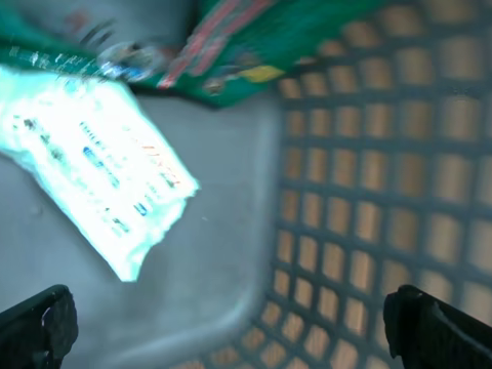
[INFO] gripper-frame vertical shift to the green packet at 253,35: Up: 67 millimeters
[INFO] measured fingertip distance to the basket at 420,180: 158 millimeters
[INFO] the green packet at 253,35 offset from fingertips along pointing direction: 104 millimeters
